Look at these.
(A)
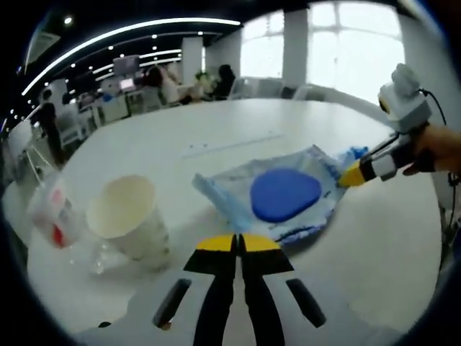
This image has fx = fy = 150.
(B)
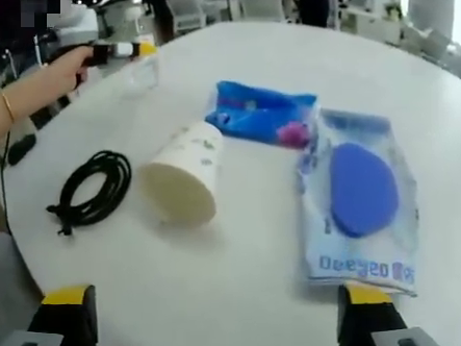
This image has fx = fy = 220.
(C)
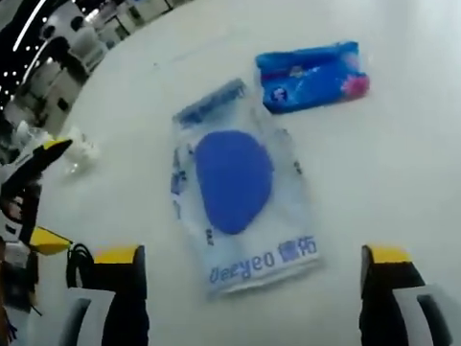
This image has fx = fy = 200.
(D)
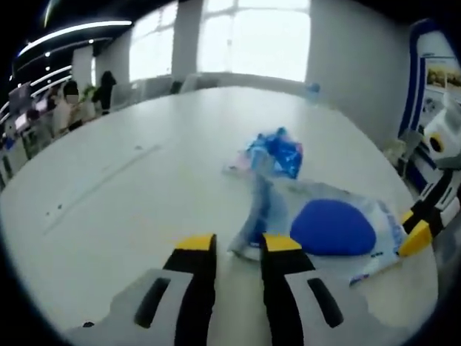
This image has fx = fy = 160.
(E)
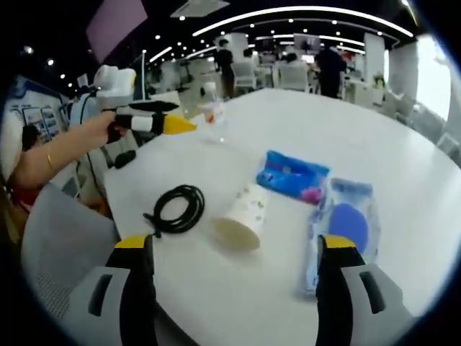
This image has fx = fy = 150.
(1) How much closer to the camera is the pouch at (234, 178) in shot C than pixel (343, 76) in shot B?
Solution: 19.5 centimetres.
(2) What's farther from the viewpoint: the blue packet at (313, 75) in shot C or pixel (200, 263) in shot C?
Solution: The blue packet at (313, 75) in shot C.
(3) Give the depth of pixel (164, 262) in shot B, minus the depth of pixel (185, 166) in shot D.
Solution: -6.5 centimetres.
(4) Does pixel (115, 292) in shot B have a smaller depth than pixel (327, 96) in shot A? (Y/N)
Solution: Y.
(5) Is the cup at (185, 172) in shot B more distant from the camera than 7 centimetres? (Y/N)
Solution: Y.
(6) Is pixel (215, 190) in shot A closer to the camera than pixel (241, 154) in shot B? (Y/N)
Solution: Y.
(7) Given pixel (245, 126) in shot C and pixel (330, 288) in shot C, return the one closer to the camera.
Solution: Pixel (330, 288) in shot C.
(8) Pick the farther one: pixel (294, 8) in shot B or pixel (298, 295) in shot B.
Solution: Pixel (294, 8) in shot B.
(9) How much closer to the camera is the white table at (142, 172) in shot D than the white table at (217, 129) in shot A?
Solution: 22.7 centimetres.
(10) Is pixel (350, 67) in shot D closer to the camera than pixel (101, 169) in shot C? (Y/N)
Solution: N.
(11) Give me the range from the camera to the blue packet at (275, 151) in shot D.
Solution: 24.2 centimetres.
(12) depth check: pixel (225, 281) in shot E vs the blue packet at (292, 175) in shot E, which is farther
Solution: The blue packet at (292, 175) in shot E.
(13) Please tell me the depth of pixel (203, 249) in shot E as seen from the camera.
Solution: 20.5 centimetres.
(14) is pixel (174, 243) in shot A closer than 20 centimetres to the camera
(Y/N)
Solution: Y.
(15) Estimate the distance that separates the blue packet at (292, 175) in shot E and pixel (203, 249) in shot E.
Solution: 20.5 centimetres.
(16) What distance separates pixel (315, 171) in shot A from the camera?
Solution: 20.7 centimetres.
